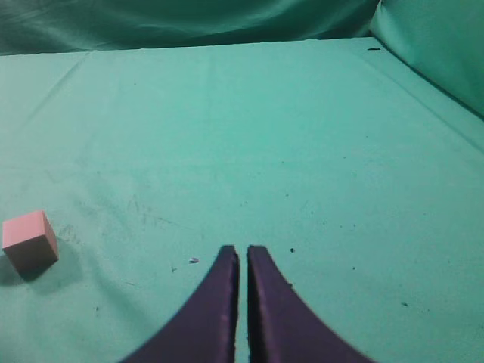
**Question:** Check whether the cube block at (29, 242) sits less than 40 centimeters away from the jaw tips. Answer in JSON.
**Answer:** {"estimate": true}

